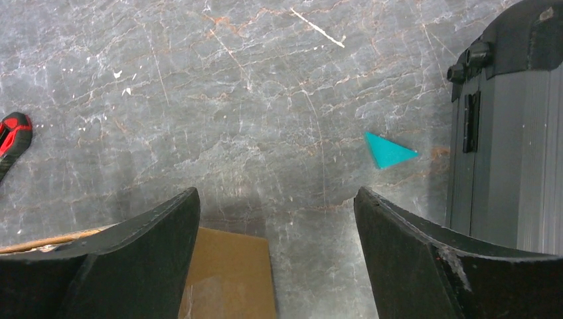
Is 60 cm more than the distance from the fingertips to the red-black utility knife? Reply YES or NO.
YES.
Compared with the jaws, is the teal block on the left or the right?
It's right for the teal block.
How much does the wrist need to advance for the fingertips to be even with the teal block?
About 7.6 cm, forward only.
